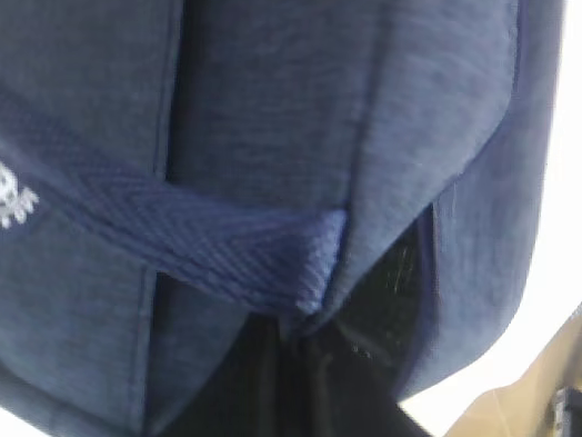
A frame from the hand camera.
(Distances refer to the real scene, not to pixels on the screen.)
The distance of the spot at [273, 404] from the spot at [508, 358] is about 41.3 centimetres.
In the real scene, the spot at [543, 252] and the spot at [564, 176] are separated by 6.9 centimetres, point to point.
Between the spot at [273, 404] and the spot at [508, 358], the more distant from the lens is the spot at [508, 358].
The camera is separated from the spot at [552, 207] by 46.8 centimetres.
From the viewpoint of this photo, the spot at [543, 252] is 46.6 centimetres away.
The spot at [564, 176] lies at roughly 47.4 centimetres from the camera.
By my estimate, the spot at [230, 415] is 7.7 centimetres from the camera.
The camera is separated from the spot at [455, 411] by 41.8 centimetres.
